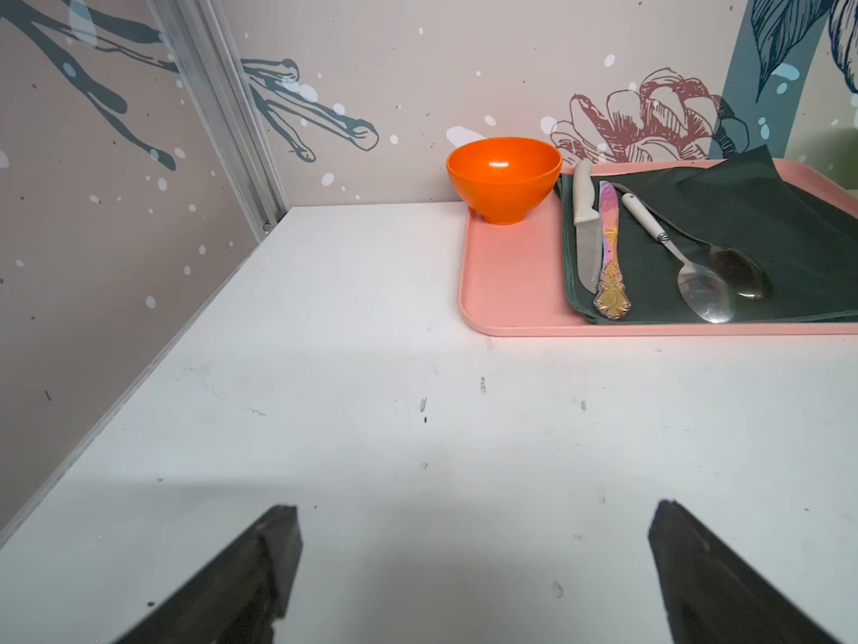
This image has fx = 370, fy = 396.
### Give the lateral move that would center the gripper on the pink tray near (x=513, y=299). [centimetres]
3.0 centimetres to the right

### how far ahead along the gripper direction is the pink tray near (x=513, y=299)
[centimetres]
roughly 20.6 centimetres

